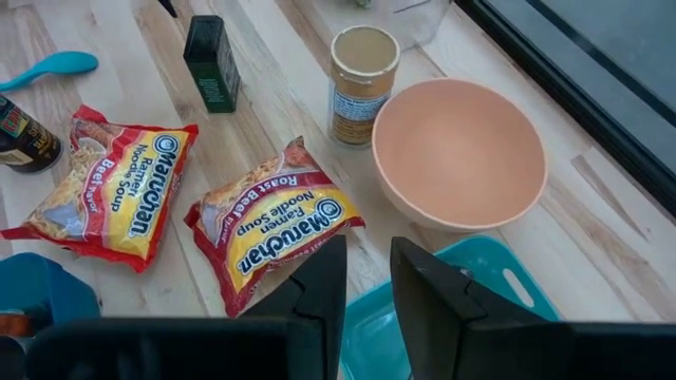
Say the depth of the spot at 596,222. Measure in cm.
34.7 cm
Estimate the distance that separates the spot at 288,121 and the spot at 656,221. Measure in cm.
39.9 cm
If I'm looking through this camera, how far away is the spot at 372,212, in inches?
13.4 in
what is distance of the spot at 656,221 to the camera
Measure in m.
0.351 m
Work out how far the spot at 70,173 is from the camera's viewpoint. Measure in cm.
29.7 cm
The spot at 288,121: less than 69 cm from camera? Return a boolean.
true
